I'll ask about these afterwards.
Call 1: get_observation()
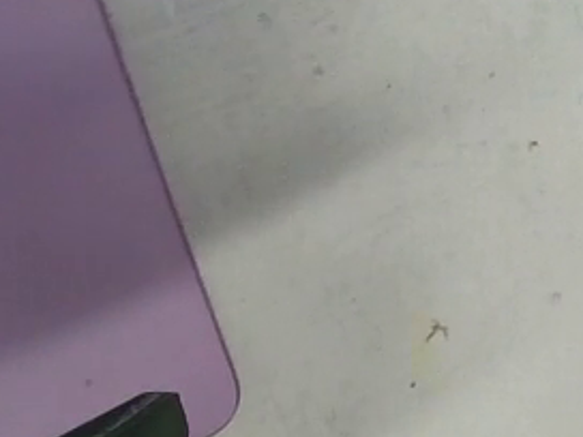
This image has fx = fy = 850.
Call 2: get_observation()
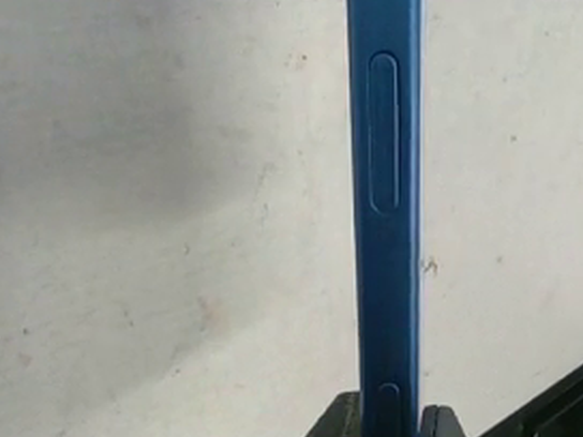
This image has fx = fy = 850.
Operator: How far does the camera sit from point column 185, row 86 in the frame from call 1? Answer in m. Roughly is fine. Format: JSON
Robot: {"estimate_m": 0.19}
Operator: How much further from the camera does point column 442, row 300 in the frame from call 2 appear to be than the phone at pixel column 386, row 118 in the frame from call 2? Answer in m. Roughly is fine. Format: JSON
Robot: {"estimate_m": 0.23}
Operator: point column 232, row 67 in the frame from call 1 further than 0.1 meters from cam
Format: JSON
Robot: {"estimate": true}
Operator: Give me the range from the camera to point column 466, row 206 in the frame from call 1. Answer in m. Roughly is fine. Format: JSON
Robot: {"estimate_m": 0.24}
